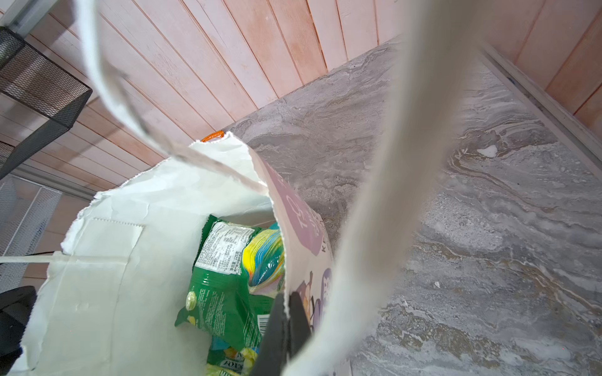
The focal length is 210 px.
By my estimate, the spot at pixel (307, 344) is 2.5 in from the camera.
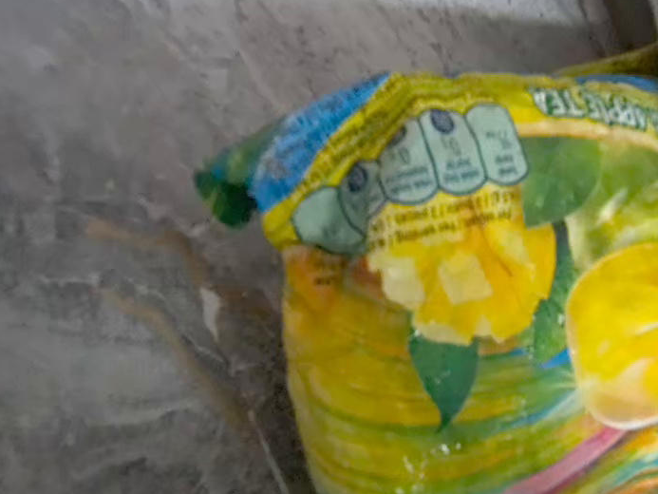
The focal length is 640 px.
By my estimate, the yellow-green pouch at pixel (489, 321) is 3.5 in from the camera.
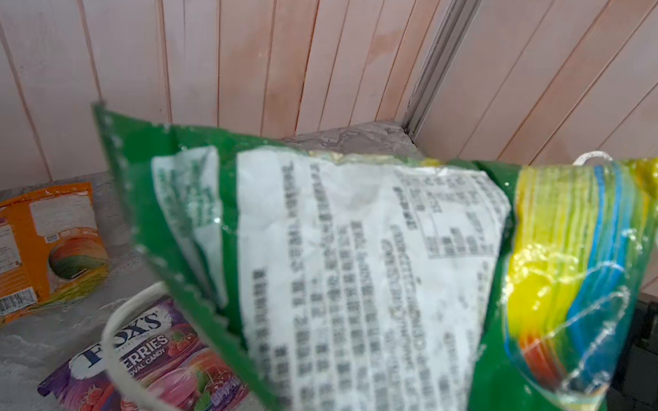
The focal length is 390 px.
By my estimate, the spot at pixel (78, 240) is 19.6 in from the camera.
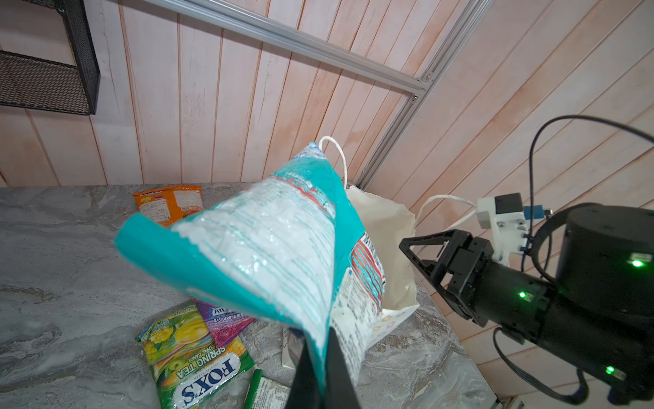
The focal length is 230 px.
By my estimate, the spot at pixel (533, 132) is 20.1 in from the camera.
